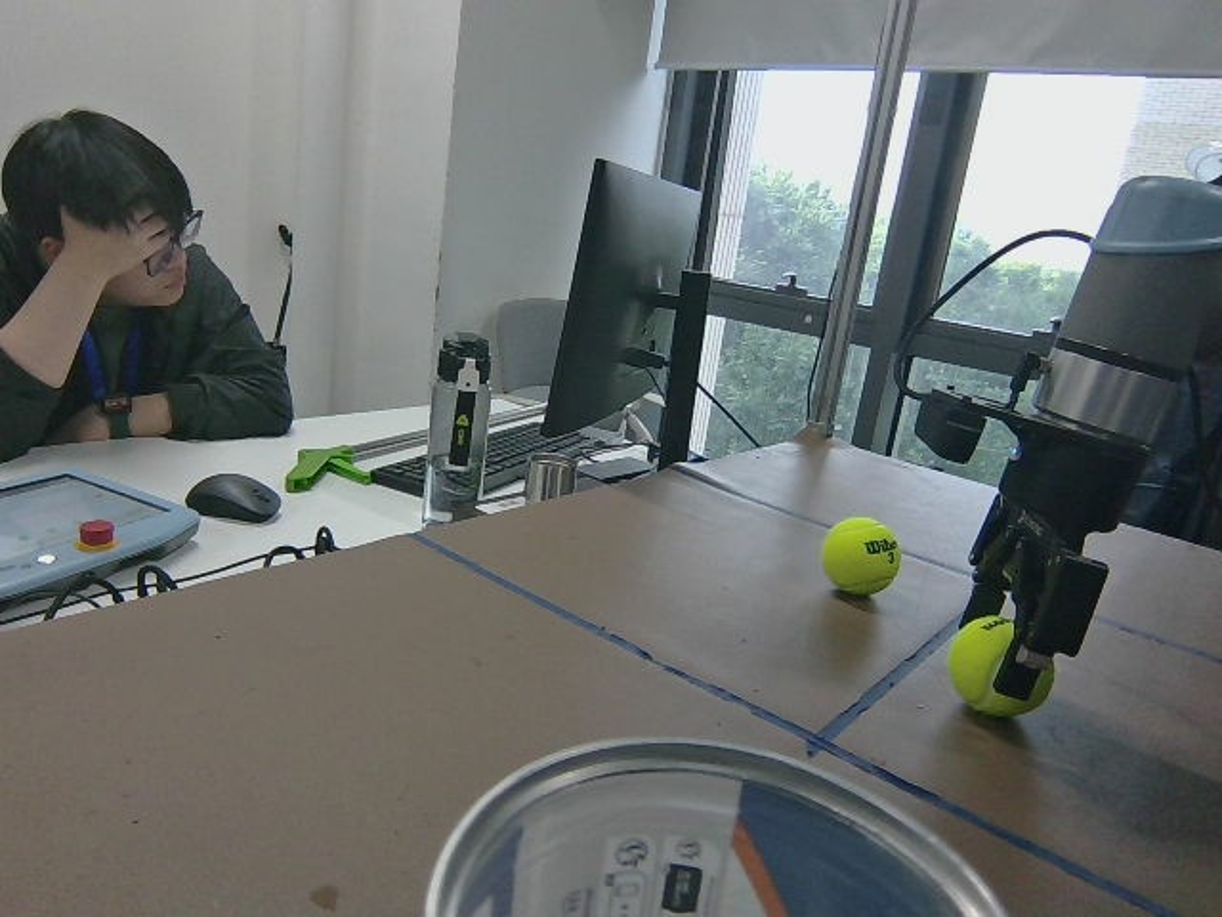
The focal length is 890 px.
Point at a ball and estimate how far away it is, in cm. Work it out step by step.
Location: (860, 545)
Opposite edges: (823, 556), (900, 556)
Size in the image = 900 - 823 = 77 px
Physical size ≈ 6.4 cm
Depth = focal length * physical size / size in the image = 890 * 6.4 / 77 = 74.0 cm
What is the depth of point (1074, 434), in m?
0.53
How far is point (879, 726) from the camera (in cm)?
57.2
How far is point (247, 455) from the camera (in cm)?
125.0
